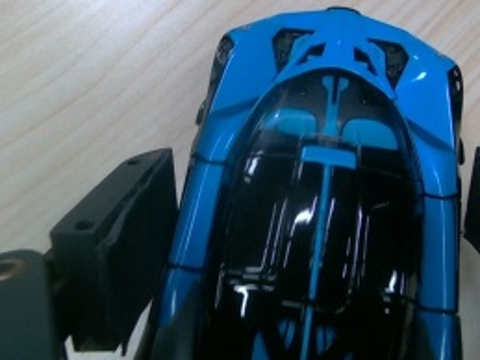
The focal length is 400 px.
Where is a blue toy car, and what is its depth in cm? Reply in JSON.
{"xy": [312, 275], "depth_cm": 6.7}
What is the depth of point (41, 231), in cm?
11.1
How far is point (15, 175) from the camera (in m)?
0.118
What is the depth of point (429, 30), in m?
0.144
